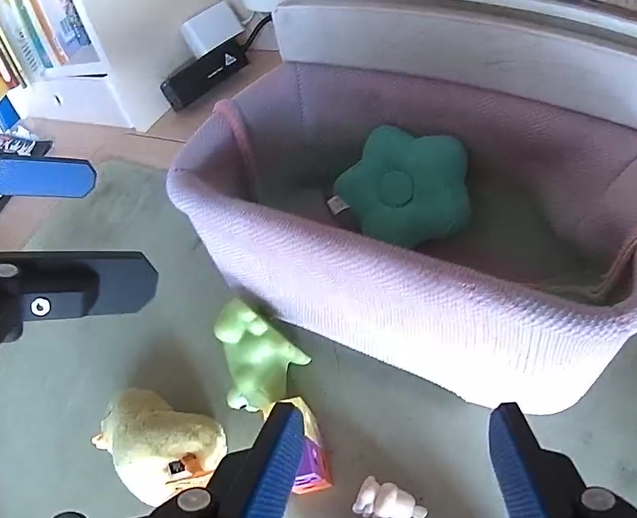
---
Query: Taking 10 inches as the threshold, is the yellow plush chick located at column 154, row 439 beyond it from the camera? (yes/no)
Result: no
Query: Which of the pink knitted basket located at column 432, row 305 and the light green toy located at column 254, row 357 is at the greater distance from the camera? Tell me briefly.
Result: The light green toy, it's more distant.
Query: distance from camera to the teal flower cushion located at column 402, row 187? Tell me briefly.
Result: Its depth is about 9.4 inches.
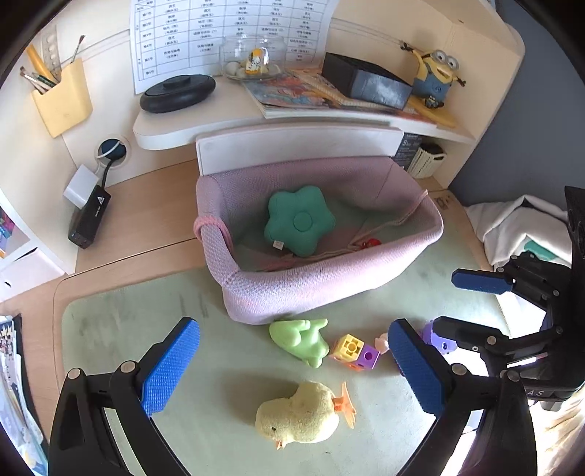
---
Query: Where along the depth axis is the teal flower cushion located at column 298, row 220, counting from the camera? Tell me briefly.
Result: 9.6 inches, roughly.
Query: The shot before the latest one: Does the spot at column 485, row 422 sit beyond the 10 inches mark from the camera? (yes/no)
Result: no
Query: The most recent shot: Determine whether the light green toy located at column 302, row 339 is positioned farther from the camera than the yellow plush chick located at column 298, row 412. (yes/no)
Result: yes
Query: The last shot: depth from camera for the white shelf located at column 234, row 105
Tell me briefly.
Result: 7.4 inches, roughly.
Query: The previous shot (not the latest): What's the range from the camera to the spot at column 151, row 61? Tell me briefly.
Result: 16.7 inches from the camera.
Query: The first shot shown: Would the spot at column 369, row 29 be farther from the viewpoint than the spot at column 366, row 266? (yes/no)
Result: yes
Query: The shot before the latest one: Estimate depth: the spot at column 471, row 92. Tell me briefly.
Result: That's 8.8 inches.
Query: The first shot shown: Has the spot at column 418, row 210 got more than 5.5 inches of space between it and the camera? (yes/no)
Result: yes
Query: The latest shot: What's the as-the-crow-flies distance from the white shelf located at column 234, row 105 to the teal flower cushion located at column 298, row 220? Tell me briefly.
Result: Around 5.6 inches.
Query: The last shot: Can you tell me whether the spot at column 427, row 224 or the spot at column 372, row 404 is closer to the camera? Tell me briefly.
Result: Closer: the spot at column 372, row 404
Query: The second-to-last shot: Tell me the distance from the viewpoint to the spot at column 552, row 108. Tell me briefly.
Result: 8.0 inches from the camera.
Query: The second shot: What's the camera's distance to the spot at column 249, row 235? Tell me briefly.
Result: Roughly 11.0 inches.
